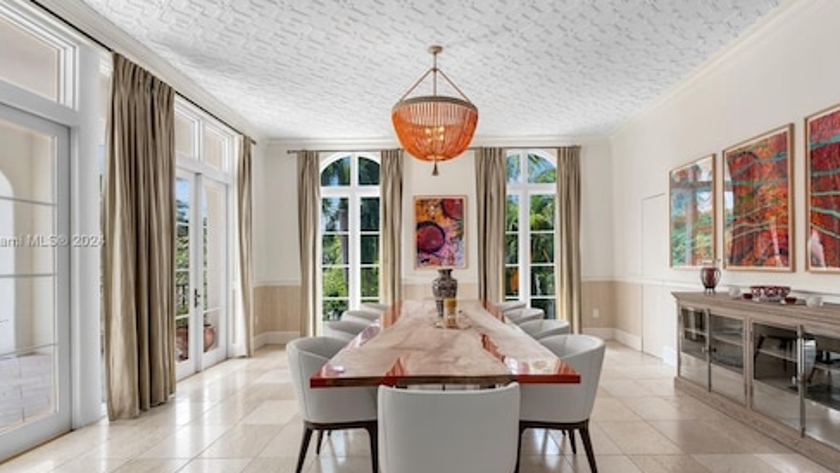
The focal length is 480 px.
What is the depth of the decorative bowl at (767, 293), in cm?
353.5
